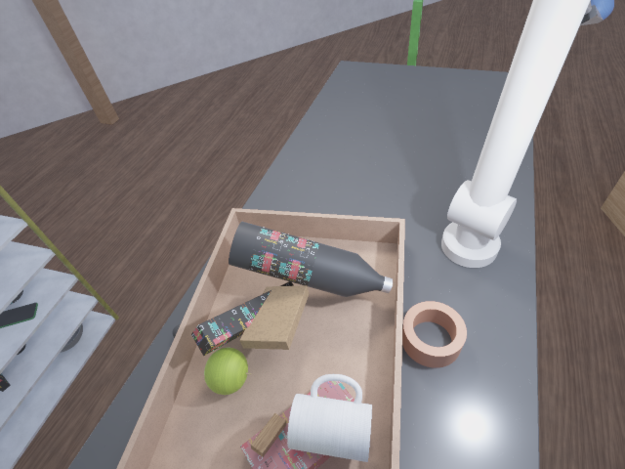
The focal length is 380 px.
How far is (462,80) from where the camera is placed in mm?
1366

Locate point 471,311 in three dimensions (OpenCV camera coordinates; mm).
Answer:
(314, 152, 759)

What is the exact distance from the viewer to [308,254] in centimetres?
70.7

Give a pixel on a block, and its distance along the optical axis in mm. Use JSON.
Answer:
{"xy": [269, 435], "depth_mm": 581}

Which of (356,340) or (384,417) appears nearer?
(384,417)

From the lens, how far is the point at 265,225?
920 mm

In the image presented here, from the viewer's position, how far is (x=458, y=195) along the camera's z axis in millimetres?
758

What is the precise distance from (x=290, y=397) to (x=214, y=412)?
0.442ft

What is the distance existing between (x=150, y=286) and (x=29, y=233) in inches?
34.77

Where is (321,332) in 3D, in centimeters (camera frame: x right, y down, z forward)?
(1.8, 19.2, 75.3)

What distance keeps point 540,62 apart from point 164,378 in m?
0.77

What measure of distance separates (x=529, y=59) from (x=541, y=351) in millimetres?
1192

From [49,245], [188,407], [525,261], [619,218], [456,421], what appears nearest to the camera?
[456,421]

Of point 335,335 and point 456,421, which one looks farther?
point 335,335

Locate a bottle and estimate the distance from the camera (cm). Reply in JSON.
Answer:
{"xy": [304, 262], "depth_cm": 70.3}

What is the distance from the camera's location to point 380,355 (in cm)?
71.2

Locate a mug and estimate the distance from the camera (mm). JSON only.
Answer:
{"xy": [331, 423], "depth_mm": 535}

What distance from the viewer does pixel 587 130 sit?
2242 mm

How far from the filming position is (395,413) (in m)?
0.57

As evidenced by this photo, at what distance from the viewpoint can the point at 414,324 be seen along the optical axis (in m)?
0.74
